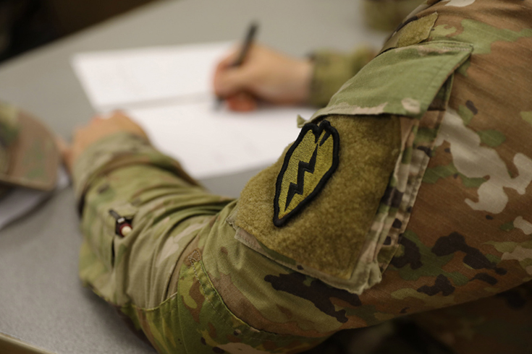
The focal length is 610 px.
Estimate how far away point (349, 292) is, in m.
0.41
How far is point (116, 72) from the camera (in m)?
0.86
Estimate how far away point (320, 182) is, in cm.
39.7
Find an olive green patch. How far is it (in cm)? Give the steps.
Location: (334, 202)
Endpoints: (275, 251), (399, 127)
Size in pixels = sqrt((399 - 275)^2 + (251 - 127)^2) = 175 px
Actual size ≈ 11.4 cm
Distance = focal length * actual size / size in pixels = 610 * 11.4 / 175 = 39.7 cm
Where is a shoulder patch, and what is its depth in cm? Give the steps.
Location: (305, 170)
Endpoints: (276, 225), (329, 123)
Size in pixels = sqrt((329 - 276)^2 + (225 - 123)^2) = 115 px
Actual size ≈ 7.6 cm
Distance = focal length * actual size / size in pixels = 610 * 7.6 / 115 = 40.3 cm
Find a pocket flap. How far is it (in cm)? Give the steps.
Location: (399, 80)
Endpoints: (310, 121), (472, 48)
Size in pixels = sqrt((472 - 310)^2 + (121 - 48)^2) = 178 px
Actual size ≈ 11.3 cm
Distance = focal length * actual size / size in pixels = 610 * 11.3 / 178 = 38.7 cm
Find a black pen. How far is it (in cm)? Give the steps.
Location: (242, 52)
Endpoints: (216, 108), (256, 22)
Size in pixels = sqrt((256 - 216)^2 + (108 - 22)^2) = 95 px
Actual size ≈ 12.4 cm
Distance = focal length * actual size / size in pixels = 610 * 12.4 / 95 = 79.6 cm
